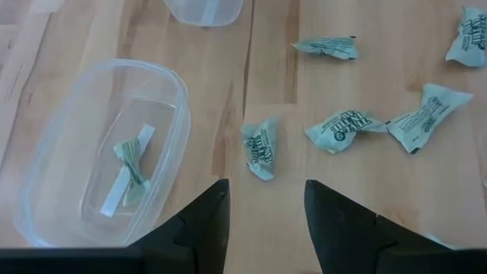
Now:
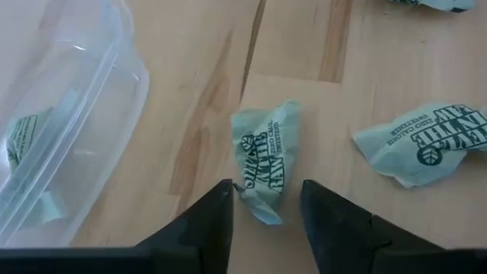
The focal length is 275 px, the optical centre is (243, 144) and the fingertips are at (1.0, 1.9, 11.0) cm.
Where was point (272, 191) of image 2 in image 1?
[267, 163]
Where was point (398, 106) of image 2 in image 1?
[325, 113]
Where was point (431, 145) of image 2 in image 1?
[339, 131]
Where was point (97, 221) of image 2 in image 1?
[175, 194]
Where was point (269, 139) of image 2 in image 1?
[262, 138]
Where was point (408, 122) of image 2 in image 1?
[329, 121]
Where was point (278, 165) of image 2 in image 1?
[268, 150]
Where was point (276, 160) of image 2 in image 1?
[266, 148]
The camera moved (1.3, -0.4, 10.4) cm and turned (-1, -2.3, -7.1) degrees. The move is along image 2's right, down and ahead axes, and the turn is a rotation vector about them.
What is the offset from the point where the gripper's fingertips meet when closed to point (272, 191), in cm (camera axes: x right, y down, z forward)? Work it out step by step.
Same point in image 1: (267, 163)
Lens distortion: small
With the camera's turn undone = (267, 163) rotated by (1, 2.3, 7.1) degrees = (276, 162)
Parallax in y = 162 − 191 = -29 px
Pixels from centre = 162 − 144 = 18 px
Depth = (focal length × move down − pixels from centre × move ahead) / parallax = (275 × (-0.4) − 18 × 10.4) / (-29) = (-110 − 187.2) / (-29) = -297.2 / (-29) = 10.2 cm
Right of the camera = (x − centre x) × depth / focal length = (272 − 243) × 10.2 / 275 = 1.1 cm
Down from the camera = (y − centre y) × depth / focal length = (191 − 144) × 10.2 / 275 = 1.7 cm
Offset = (right, down, depth) − fingertips = (1.1, 1.7, 10.2) − (1.0, 1.9, 11.0) = (0.1, -0.2, -0.8) cm
Between the fingers? yes
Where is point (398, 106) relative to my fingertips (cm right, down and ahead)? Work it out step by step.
Same point in image 1: (325, 113)
Lens distortion: small
With the camera's turn undone = (325, 113) rotated by (1, 2.3, 7.1) degrees = (341, 119)
Parallax in x = 341 − 398 = -57 px
Pixels from centre = 341 − 243 = 98 px
Depth = (focal length × move right − pixels from centre × move ahead) / parallax = (275 × 1.3 − 98 × 10.4) / (-57) = (357.5 − 1019.2) / (-57) = -661.7 / (-57) = 11.6 cm
Right of the camera = (x − centre x) × depth / focal length = (398 − 243) × 11.6 / 275 = 6.5 cm
Down from the camera = (y − centre y) × depth / focal length = (106 − 144) × 11.6 / 275 = -1.6 cm
Offset = (right, down, depth) − fingertips = (6.5, -1.6, 11.6) − (1.0, 1.9, 11.0) = (5.5, -3.5, 0.6) cm
Between the fingers? no
